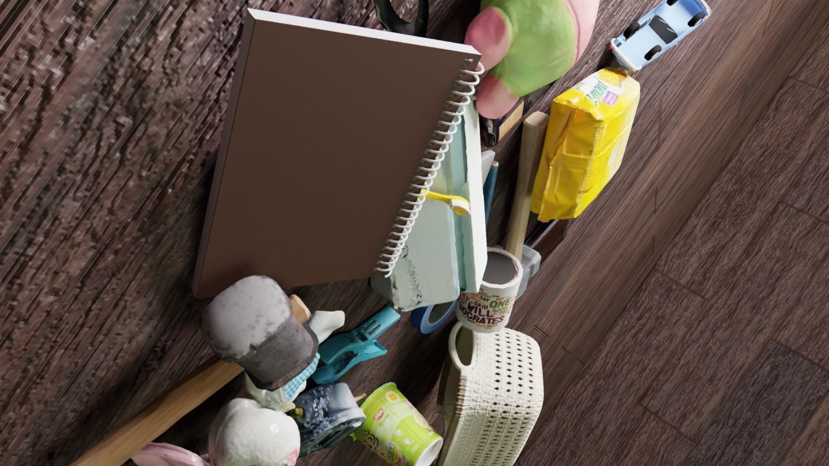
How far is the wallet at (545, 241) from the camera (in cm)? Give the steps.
Edges: (571, 220), (539, 254)
Actual span across the line of sight ~ 8.0 cm
Span in pixels = sqrt((571 - 539)**2 + (254 - 220)**2) = 47 px
Focal length ~ 590 px
Distance from the camera = focal length * actual span / span in pixels = 590 * 8.0 / 47 = 100.4 cm
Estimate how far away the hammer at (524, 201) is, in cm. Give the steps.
Edges: (530, 114), (519, 297)
Actual span across the line of sight ~ 25.7 cm
Span in pixels = sqrt((530 - 519)**2 + (297 - 114)**2) = 183 px
Distance from the camera = focal length * actual span / span in pixels = 590 * 25.7 / 183 = 82.9 cm
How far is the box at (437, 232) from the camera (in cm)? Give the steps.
Edges: (477, 112), (392, 302)
Actual span across the line of sight ~ 19.6 cm
Span in pixels = sqrt((477 - 392)**2 + (302 - 112)**2) = 208 px
Distance from the camera = focal length * actual span / span in pixels = 590 * 19.6 / 208 = 55.6 cm
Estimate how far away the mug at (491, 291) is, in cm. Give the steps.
Edges: (511, 253), (472, 330)
Actual span across the line of sight ~ 11.6 cm
Span in pixels = sqrt((511 - 472)**2 + (330 - 253)**2) = 86 px
Distance from the camera = focal length * actual span / span in pixels = 590 * 11.6 / 86 = 79.6 cm
